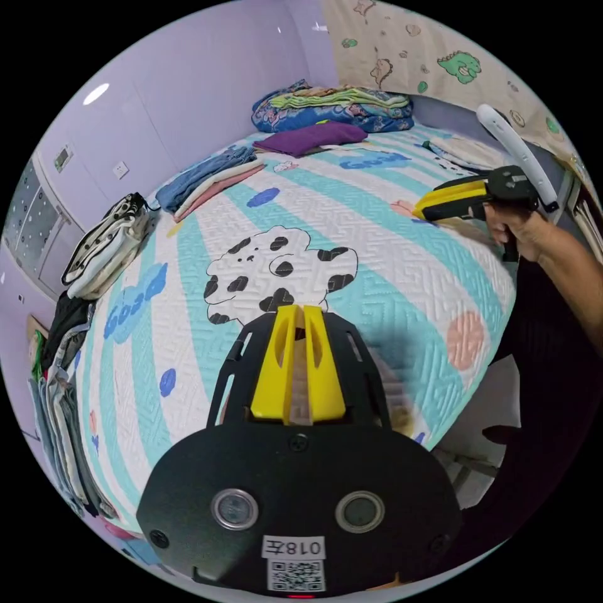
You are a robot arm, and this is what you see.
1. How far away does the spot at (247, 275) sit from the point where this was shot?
The depth is 250 millimetres.
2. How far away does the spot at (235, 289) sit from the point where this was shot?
The depth is 239 millimetres.
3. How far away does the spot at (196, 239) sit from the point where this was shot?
The depth is 337 millimetres.
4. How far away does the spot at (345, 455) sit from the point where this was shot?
The depth is 42 millimetres.
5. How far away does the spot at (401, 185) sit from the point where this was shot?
The depth is 297 millimetres.
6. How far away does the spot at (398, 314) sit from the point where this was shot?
The depth is 170 millimetres.
